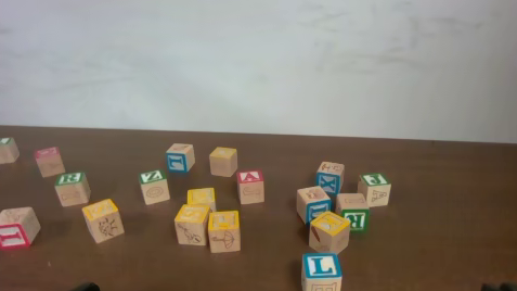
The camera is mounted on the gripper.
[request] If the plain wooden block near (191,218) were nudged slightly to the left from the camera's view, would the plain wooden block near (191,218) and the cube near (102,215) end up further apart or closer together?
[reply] closer together
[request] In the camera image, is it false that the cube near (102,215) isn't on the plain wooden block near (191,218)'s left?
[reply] yes
